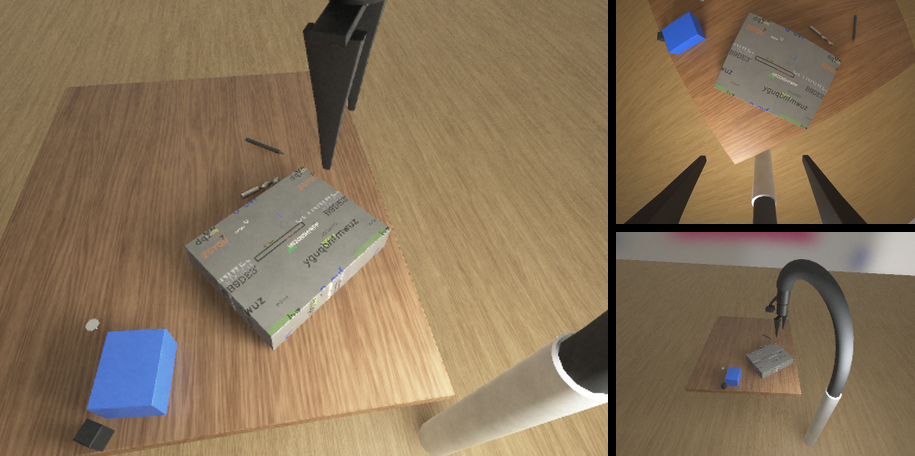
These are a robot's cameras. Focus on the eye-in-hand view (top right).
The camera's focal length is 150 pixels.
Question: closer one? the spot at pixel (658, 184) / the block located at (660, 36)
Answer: Closer: the block located at (660, 36)

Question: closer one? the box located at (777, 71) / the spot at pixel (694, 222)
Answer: Closer: the box located at (777, 71)

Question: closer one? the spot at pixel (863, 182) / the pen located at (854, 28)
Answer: Closer: the pen located at (854, 28)

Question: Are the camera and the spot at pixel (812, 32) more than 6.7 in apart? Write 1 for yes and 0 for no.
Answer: 1

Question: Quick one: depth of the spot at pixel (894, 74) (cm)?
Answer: 40.0 cm or so.

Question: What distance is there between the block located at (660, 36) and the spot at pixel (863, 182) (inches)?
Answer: About 76.4 in apart.

